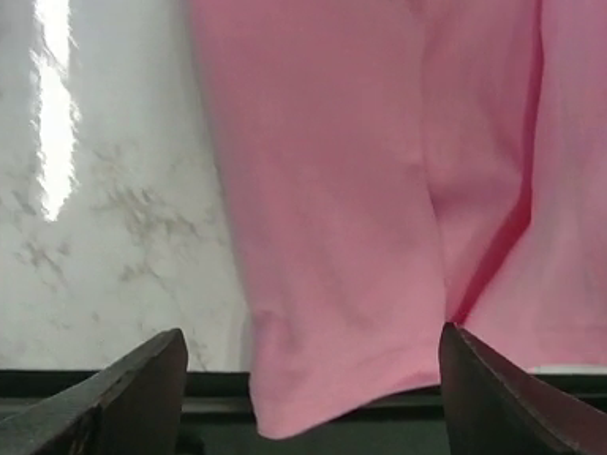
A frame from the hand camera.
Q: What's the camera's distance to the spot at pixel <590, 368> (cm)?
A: Somewhere near 33.9 centimeters.
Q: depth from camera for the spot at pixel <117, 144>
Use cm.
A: Roughly 24.4 centimeters.
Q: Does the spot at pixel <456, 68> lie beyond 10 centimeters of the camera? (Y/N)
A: Y
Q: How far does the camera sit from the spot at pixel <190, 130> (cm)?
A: Depth: 24.7 centimeters.
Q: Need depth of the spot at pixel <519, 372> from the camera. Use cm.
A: Roughly 11.1 centimeters from the viewpoint.
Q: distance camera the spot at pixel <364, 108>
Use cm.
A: Estimated at 25.7 centimeters.
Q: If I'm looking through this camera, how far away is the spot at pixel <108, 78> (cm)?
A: 23.4 centimeters or so.
